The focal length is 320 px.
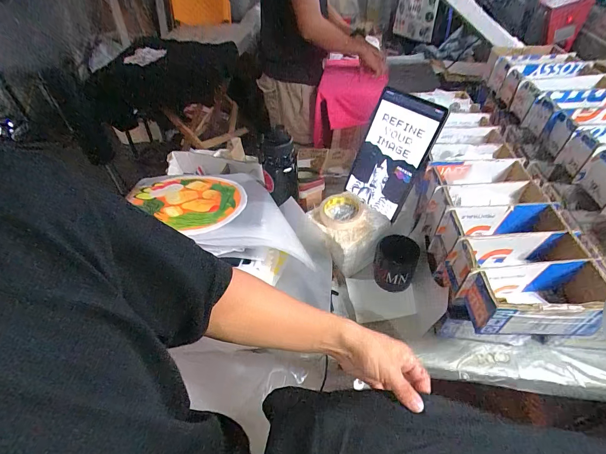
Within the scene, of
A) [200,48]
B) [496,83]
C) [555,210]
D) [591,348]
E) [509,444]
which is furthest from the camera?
[200,48]

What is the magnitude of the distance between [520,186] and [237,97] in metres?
2.007

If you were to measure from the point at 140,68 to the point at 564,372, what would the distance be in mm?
2295

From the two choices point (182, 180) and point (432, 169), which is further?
point (182, 180)

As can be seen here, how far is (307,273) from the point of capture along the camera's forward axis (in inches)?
26.57

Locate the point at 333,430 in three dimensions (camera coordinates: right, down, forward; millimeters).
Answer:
(37, 247, 388)

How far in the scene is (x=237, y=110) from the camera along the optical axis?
2342 millimetres

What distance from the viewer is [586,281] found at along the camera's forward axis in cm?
45.1

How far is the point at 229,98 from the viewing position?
228.8 cm

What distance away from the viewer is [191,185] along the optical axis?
68.8 centimetres

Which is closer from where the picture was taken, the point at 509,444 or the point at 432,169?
the point at 509,444

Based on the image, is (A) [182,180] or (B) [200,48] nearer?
(A) [182,180]

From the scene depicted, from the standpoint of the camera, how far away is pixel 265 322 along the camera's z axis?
1.333ft

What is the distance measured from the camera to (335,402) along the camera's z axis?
414 millimetres

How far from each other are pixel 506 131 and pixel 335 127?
2.523 ft

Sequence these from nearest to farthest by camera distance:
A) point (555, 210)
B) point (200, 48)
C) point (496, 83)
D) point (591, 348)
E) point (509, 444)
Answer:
point (509, 444) < point (555, 210) < point (591, 348) < point (496, 83) < point (200, 48)

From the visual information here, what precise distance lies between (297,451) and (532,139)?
696mm

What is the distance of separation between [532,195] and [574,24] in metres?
0.990

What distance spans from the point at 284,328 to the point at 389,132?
18.99 inches

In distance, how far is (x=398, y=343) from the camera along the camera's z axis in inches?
17.01

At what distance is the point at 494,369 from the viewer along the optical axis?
0.565 m

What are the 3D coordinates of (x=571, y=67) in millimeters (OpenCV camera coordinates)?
(596, -356, 709)

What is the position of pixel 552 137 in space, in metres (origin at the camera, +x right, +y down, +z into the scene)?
(0.476, -0.171, 0.608)
